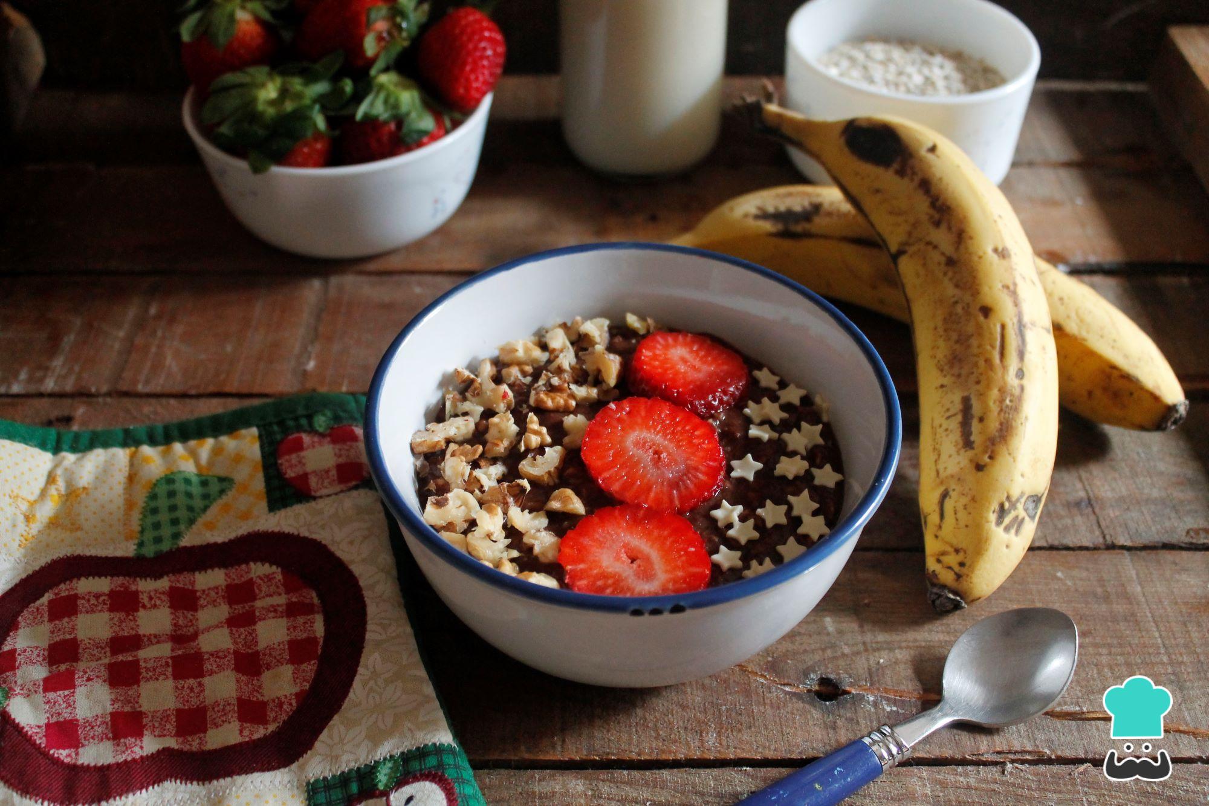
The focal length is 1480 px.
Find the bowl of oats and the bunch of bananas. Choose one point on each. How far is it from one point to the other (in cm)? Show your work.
Bowl of oats: pixel (630, 458), depth ≈ 40.0 cm
Bunch of bananas: pixel (959, 326), depth ≈ 42.1 cm
Gap in the image plane ≈ 10.1 cm
Depth gap = 42.1 - 40.0 = 2.1 cm
Straight-line distance = √(gap in the image plane² + depth gap²) = √(10.1² + 2.1²) = 10.3 cm
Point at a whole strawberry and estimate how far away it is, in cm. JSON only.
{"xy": [277, 113], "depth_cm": 48.0}
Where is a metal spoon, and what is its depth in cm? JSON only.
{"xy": [972, 695], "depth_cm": 39.1}
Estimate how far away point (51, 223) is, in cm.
55.1
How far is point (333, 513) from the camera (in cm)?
41.7
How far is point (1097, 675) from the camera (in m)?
0.400
